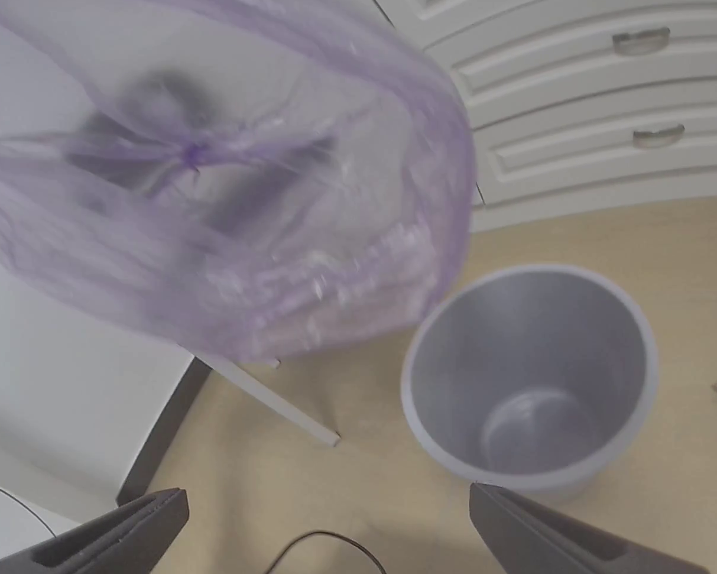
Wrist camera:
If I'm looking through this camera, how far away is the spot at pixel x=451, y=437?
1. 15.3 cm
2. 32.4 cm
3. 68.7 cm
2.
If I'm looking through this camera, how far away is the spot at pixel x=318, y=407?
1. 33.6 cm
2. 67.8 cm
2.
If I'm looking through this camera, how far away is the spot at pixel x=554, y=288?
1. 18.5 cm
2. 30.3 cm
2.
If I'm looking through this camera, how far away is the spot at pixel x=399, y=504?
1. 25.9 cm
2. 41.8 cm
2.
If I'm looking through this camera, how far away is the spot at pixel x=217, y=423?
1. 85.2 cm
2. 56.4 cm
1.
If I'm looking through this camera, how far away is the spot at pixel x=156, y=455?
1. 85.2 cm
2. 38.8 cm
1.
